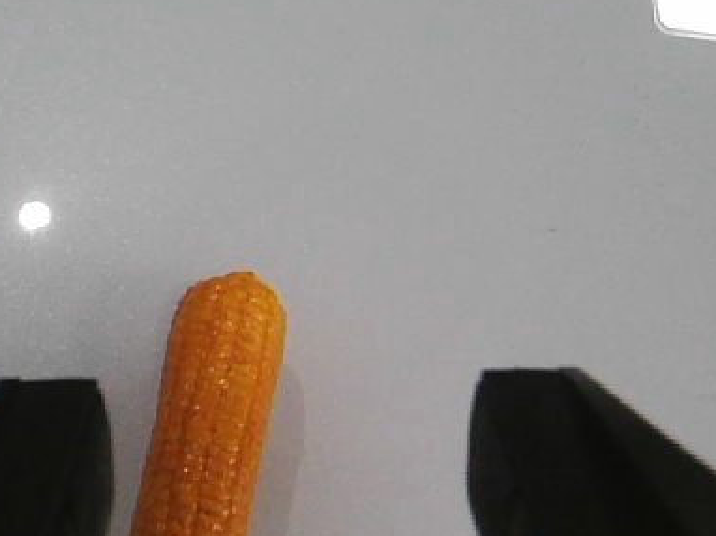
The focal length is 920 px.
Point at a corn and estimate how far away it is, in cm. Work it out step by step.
Position in the image: (229, 325)
Opposite edges: (148, 458), (255, 479)
Size in pixels = √((255 − 148)² + (479 − 458)²) = 109 px
True size ≈ 3.8 cm
Depth = focal length × true size ÷ size in pixels = 920 × 3.8 ÷ 109 = 32.1 cm
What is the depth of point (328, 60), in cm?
46.1
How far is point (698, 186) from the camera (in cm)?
43.5
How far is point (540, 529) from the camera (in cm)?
8.8
